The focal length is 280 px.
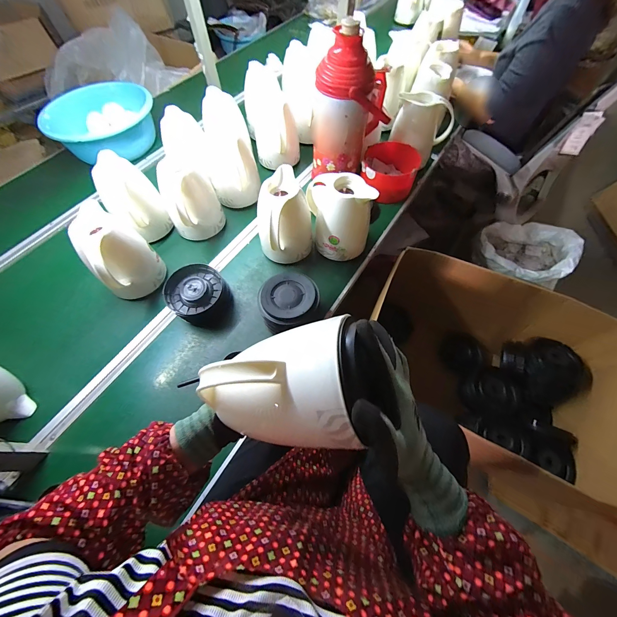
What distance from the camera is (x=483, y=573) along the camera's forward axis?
0.244m

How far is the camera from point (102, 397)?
56.6 cm

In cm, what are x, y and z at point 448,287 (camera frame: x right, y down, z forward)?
(45.5, -6.8, 89.5)

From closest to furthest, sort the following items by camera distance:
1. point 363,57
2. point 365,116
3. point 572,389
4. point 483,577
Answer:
point 483,577 → point 363,57 → point 365,116 → point 572,389

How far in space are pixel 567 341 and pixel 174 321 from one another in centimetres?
115.3

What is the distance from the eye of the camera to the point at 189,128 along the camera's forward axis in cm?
79.0

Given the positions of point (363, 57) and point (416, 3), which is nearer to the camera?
point (363, 57)

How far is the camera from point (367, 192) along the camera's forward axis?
2.085ft

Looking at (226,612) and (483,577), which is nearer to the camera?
(226,612)

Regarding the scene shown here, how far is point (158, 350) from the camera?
0.615m

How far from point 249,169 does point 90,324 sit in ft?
1.852

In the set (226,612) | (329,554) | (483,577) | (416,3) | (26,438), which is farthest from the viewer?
(416,3)

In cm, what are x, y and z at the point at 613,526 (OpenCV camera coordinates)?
(86.5, 61.9, 78.1)

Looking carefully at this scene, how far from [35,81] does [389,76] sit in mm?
1412

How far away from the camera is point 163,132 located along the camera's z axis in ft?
2.436

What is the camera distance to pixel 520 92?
1000mm

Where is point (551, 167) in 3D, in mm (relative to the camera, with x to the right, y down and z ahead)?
(1029, -595, 1166)

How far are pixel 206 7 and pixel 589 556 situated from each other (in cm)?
320.5

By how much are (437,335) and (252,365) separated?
0.879 metres

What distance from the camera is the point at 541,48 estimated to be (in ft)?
3.010

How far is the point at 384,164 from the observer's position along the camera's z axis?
91.1 centimetres

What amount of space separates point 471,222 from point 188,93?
1.514m

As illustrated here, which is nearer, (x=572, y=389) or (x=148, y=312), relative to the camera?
(x=148, y=312)
